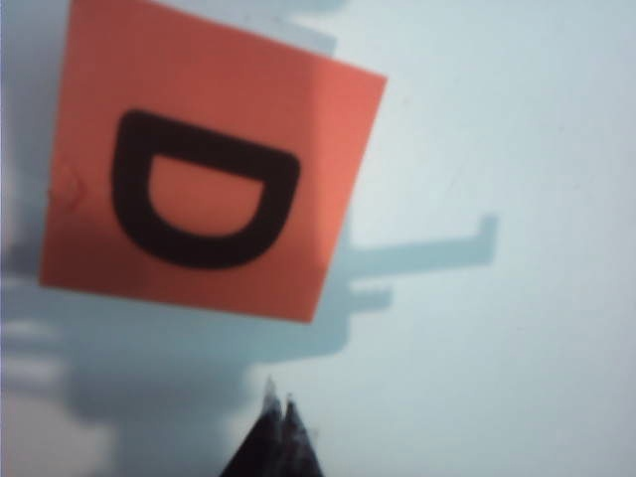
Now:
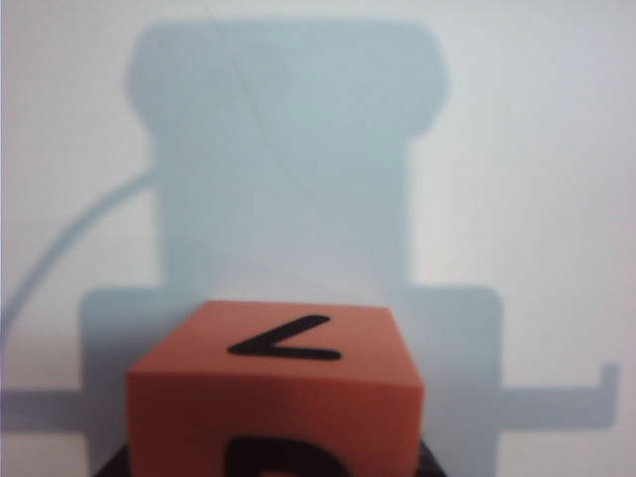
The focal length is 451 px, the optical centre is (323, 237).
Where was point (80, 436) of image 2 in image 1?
out of view
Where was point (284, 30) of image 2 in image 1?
out of view
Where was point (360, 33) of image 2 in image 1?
out of view
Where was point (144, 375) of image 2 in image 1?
moved
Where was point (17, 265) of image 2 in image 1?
out of view
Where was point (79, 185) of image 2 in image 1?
out of view
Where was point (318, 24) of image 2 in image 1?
out of view
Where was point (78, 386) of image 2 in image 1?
out of view
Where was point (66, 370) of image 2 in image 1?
out of view
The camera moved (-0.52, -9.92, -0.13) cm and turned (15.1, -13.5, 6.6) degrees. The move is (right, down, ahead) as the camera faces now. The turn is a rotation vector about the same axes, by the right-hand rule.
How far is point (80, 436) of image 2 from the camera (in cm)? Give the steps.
Same point in image 1: out of view, so can't triangulate
Depth ≈ 13.0 cm
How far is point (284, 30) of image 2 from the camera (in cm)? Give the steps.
Same point in image 1: out of view, so can't triangulate
Depth ≈ 12.1 cm
